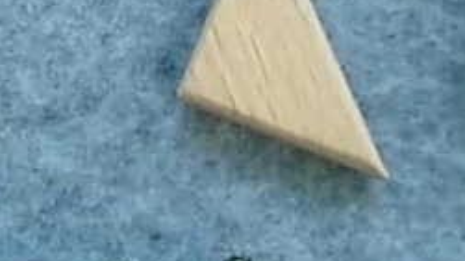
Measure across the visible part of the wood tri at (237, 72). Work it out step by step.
True size ≈ 2.4 cm
Endpoints: (181, 97), (325, 34)
Size in the image = √((325 - 181)² + (97 - 34)²) = 157 px
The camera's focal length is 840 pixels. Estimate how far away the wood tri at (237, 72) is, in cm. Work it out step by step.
Depth = focal length × true size / size in the image = 840 × 2.4 / 157 = 12.8 cm
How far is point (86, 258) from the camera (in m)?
0.139
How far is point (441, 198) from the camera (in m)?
0.131
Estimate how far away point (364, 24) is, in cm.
13.6
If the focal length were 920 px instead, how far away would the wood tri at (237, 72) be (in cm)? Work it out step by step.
Depth = focal length × true size / size in the image = 920 × 2.4 / 157 = 14.1 cm
